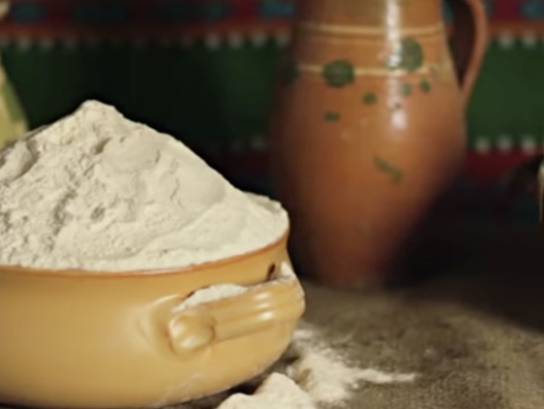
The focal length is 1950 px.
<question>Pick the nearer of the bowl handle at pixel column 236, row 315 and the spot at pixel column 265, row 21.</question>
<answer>The bowl handle at pixel column 236, row 315.</answer>
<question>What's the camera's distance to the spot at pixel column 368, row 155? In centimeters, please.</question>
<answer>105.8 cm.</answer>
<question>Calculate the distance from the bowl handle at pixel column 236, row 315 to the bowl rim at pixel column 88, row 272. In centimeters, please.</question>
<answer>7.1 cm.</answer>
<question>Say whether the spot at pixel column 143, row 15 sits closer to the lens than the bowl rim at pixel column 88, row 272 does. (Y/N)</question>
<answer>N.</answer>
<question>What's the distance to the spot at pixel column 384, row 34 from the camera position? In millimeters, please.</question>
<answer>1055 mm.</answer>
